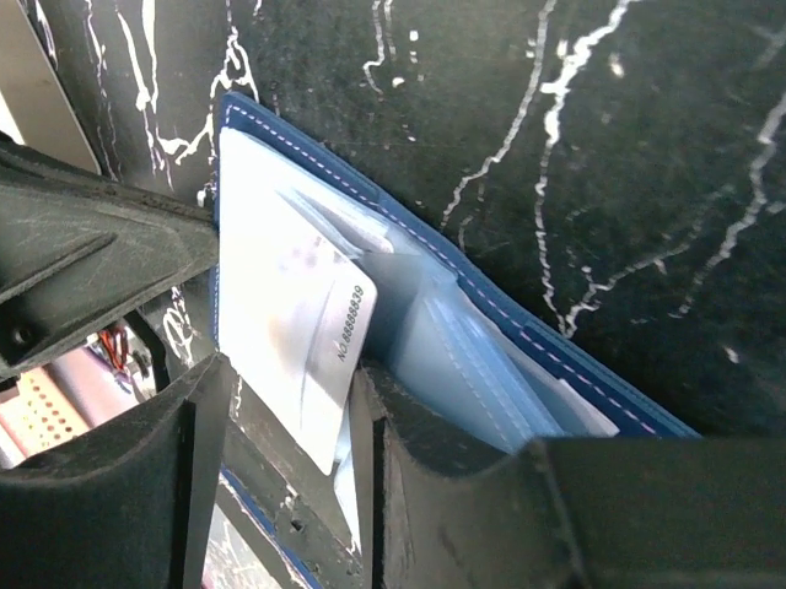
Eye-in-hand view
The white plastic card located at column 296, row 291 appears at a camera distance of 5.6 in.
